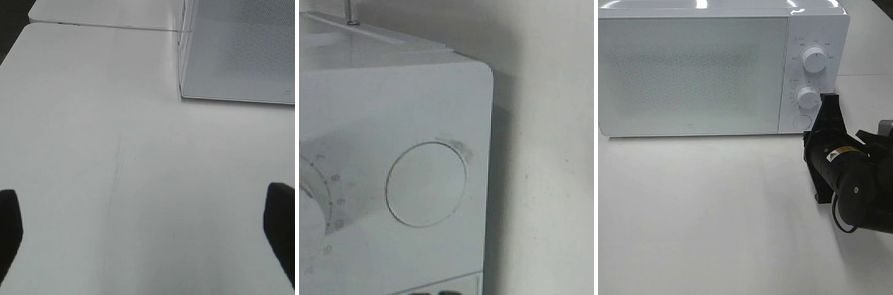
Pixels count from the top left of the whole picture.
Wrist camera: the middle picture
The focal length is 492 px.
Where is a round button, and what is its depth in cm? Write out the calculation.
Pixel: (426, 183)
Edges: (427, 143), (427, 226)
Size in the image = 226 - 143 = 83 px
Physical size: about 3.5 cm
Depth = focal length * physical size / size in the image = 492 * 3.5 / 83 = 20.7 cm
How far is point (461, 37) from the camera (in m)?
0.247
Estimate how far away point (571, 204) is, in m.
0.188
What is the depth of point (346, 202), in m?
0.182
